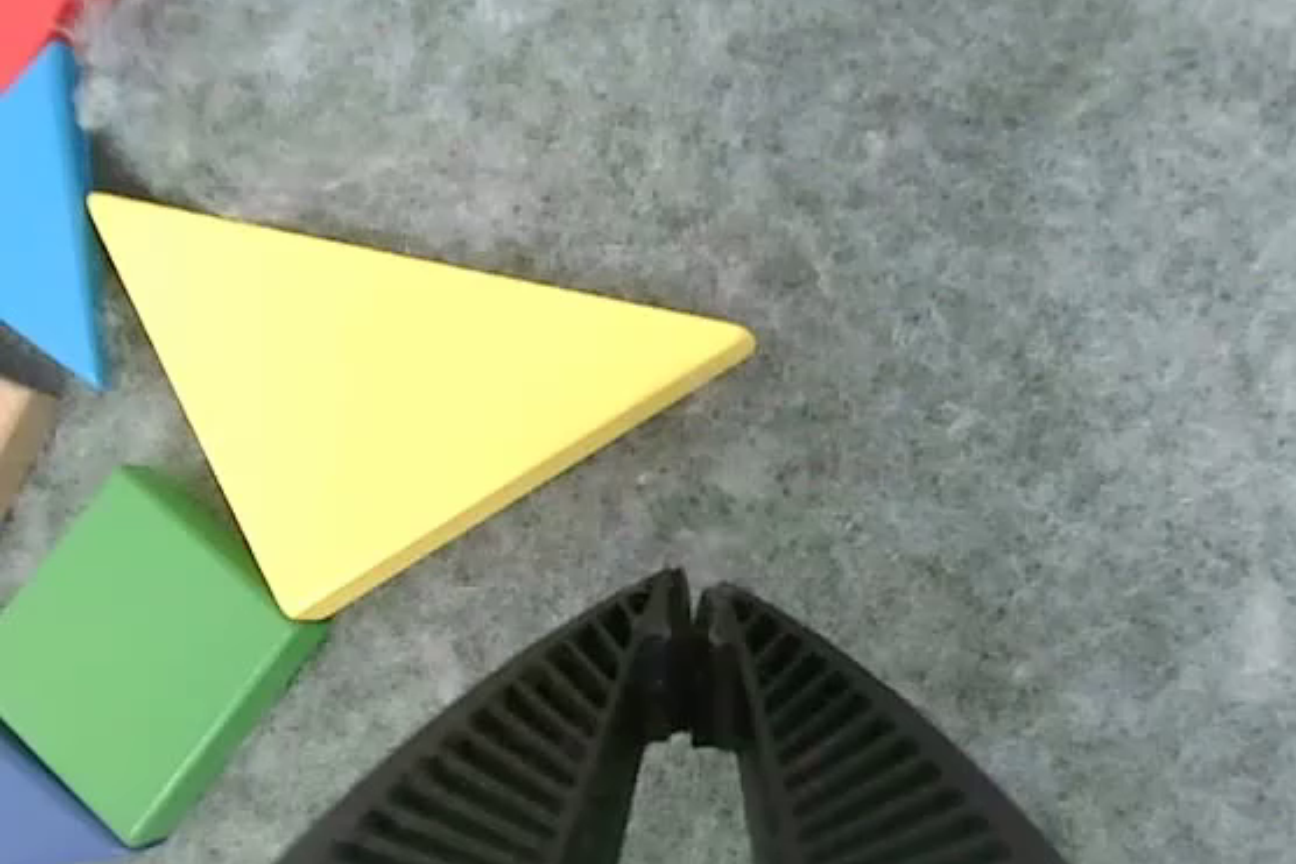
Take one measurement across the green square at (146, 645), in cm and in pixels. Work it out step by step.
Real size ≈ 3.8 cm
Edges: (46, 768), (238, 534)
Size in pixels = √((238 - 46)² + (768 - 534)²) = 303 px
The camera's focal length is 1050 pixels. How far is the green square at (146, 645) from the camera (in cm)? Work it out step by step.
Depth = focal length × real size / size in pixels = 1050 × 3.8 / 303 = 13.2 cm
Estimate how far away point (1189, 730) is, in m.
0.13
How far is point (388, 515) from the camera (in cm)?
13.3
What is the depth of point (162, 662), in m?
0.14
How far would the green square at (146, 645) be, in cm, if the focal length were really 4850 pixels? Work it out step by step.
Depth = focal length × real size / size in pixels = 4850 × 3.8 / 303 = 60.8 cm
